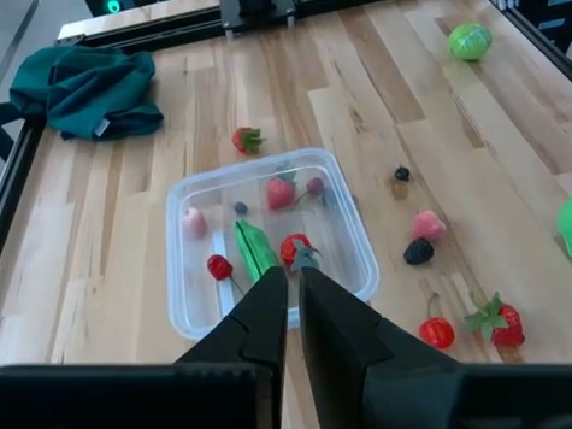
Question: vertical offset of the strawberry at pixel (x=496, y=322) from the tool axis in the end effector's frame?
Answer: down 13.0 cm

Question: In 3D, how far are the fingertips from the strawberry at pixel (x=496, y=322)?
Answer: 27.9 cm

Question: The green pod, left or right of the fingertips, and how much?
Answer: left 1.6 cm

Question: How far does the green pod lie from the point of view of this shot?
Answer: 39.0 cm

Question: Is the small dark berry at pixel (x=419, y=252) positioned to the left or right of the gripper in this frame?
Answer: right

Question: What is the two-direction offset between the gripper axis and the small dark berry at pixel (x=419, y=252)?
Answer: right 13.7 cm, then down 9.9 cm

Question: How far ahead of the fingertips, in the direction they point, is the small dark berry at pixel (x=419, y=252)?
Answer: 23.8 cm

